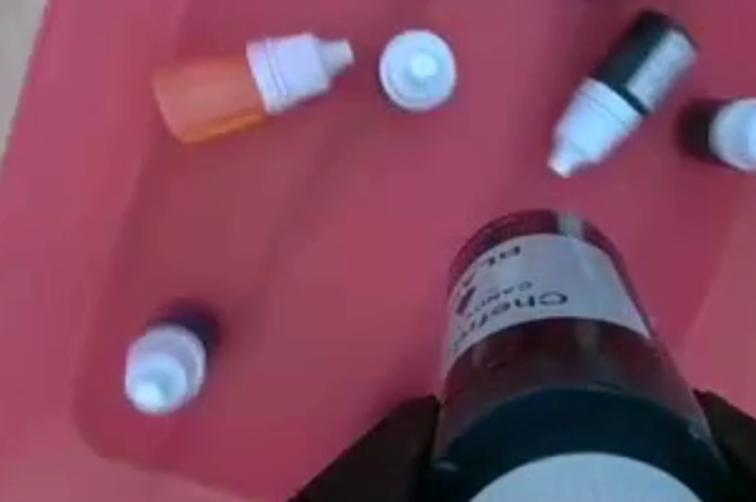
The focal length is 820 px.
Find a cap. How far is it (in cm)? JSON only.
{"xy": [420, 64], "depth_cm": 20.8}
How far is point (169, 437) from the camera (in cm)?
23.5
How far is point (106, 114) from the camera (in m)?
0.214
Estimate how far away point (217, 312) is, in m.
0.229
